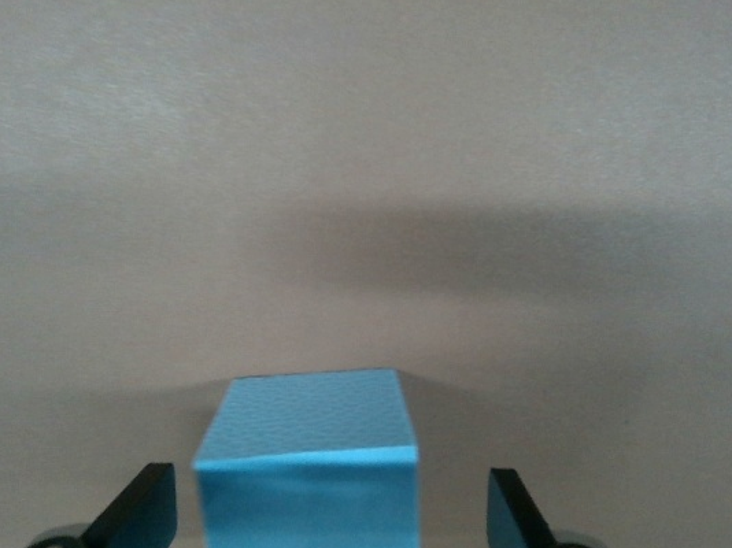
depth at the surface at (102, 388): 19.5 centimeters.
the blue block seen at (309, 514) z-depth: 13.5 centimeters.
the surface at (273, 321) camera distance: 19.4 centimeters.
the surface at (218, 287) distance from lens: 19.1 centimeters.
the surface at (250, 465) depth estimate: 13.2 centimeters.
